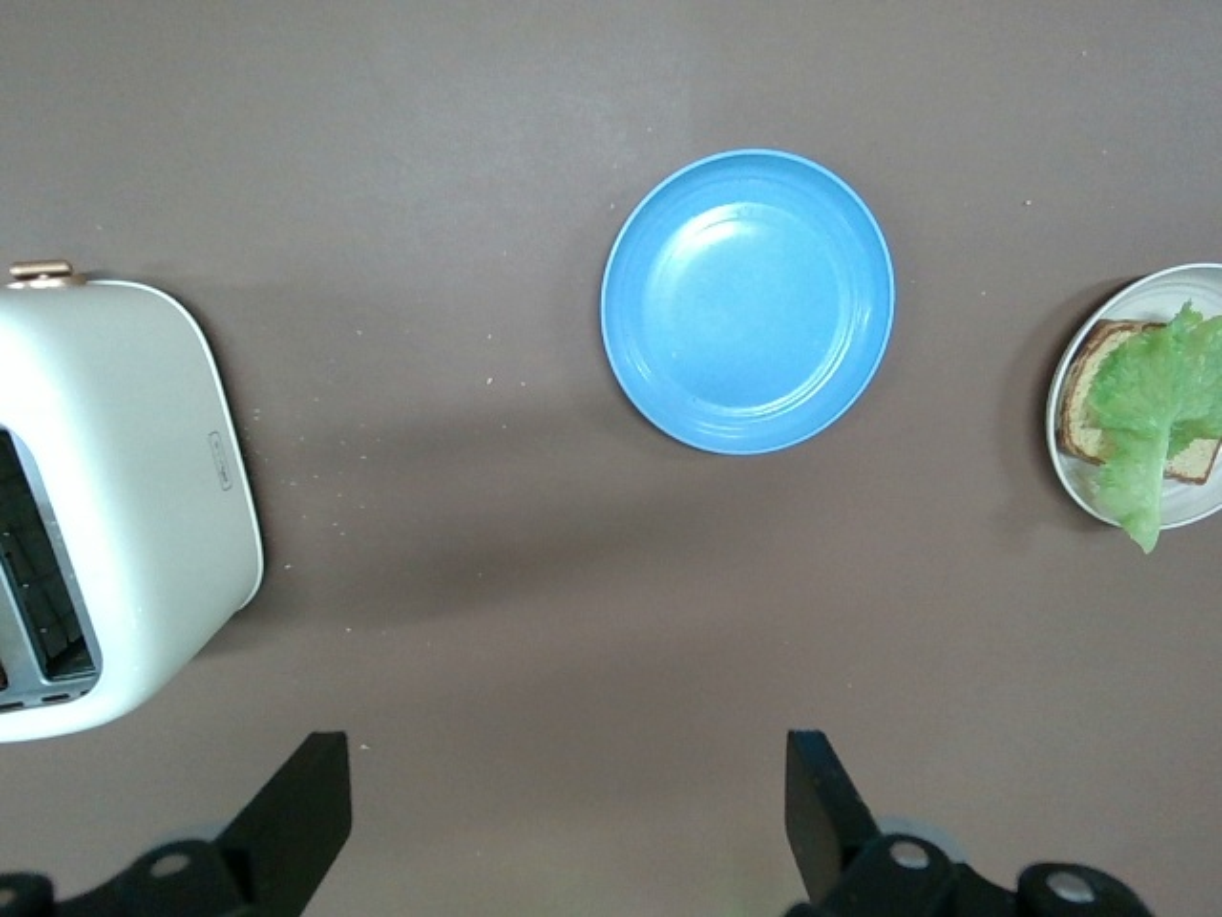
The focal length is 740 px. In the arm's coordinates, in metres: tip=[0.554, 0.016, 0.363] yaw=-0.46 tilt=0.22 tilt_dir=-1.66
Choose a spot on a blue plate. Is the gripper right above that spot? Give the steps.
Blue plate: pixel (749, 281)
Spot straight below the gripper: (559, 405)
Error right in the picture ≈ 0.131 m
Error up in the picture ≈ 0.082 m
Picture right, in the arm's axes = (cos(yaw), sin(yaw)) = (cos(-0.46), sin(-0.46)) = (0.896, -0.444)
Picture up, in the arm's axes = (-sin(yaw), cos(yaw)) = (0.444, 0.896)
Move = error right × picture right + error up × picture up = 0.131 × (0.896, -0.444) + 0.082 × (0.444, 0.896) = (0.154, 0.015) m
Target = tip + move = (0.554, 0.016) + (0.154, 0.015) = (0.708, 0.031) m
Length of the move = √(0.154² + 0.015²) = 0.155 m
Lined up (within 0.02 m)? 0.155 ≥ 0.02, so no
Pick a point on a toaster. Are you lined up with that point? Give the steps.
Toaster: pixel (128, 524)
Spot straight below the gripper: (559, 405)
Error right in the picture ≈ -0.215 m
Error up in the picture ≈ -0.021 m
Picture right, in the arm's axes = (cos(yaw), sin(yaw)) = (cos(-0.46), sin(-0.46)) = (0.896, -0.444)
Picture up, in the arm's axes = (-sin(yaw), cos(yaw)) = (0.444, 0.896)
Move = error right × picture right + error up × picture up = -0.215 × (0.896, -0.444) + (-0.021) × (0.444, 0.896) = (-0.202, 0.077) m
Target = tip + move = (0.554, 0.016) + (-0.202, 0.077) = (0.352, 0.093) m
Length of the move = √((-0.202)² + 0.077²) = 0.216 m
Lined up (within 0.02 m)? 0.216 ≥ 0.02, so no
